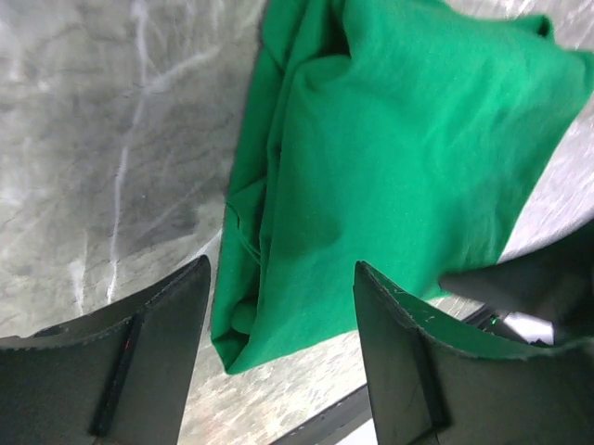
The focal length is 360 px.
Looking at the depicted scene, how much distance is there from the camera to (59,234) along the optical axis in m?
0.131

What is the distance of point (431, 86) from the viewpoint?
0.148 metres

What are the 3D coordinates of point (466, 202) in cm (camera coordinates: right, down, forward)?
(11.0, -1.4, 23.4)

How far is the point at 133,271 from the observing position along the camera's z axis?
0.519 ft

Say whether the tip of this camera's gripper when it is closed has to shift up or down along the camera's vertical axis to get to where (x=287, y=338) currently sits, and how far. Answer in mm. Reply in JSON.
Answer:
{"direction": "down", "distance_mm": 41}

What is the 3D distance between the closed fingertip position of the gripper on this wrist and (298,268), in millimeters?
12

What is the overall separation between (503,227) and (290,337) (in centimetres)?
18.7

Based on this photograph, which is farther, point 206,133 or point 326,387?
point 326,387

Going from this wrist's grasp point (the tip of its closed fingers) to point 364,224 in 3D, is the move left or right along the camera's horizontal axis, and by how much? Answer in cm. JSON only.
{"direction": "right", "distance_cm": 3.9}

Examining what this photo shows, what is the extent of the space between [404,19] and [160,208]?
116 millimetres

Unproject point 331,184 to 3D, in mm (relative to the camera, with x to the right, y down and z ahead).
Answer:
(15, -17, 153)

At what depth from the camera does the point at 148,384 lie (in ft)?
0.294

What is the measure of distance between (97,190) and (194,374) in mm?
142

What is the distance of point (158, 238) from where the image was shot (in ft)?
0.513

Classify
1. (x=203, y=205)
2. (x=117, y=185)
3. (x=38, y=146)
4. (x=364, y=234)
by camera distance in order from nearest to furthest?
(x=38, y=146) < (x=117, y=185) < (x=203, y=205) < (x=364, y=234)

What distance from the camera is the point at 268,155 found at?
15.1cm

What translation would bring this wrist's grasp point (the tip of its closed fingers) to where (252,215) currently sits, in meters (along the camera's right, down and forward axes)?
(-0.013, -0.022, 0.015)

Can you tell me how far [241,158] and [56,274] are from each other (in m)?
0.086

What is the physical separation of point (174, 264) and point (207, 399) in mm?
131

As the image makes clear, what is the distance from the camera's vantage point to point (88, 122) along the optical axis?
11.7 cm

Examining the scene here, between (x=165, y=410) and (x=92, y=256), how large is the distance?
73 mm

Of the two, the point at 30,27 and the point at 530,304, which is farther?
the point at 530,304

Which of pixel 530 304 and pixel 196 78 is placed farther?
pixel 530 304

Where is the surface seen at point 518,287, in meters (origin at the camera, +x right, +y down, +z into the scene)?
(0.145, 0.041, 0.235)

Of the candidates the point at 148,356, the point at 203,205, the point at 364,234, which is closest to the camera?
the point at 148,356

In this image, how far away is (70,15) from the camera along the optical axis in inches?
3.93

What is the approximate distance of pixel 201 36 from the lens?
0.122 metres
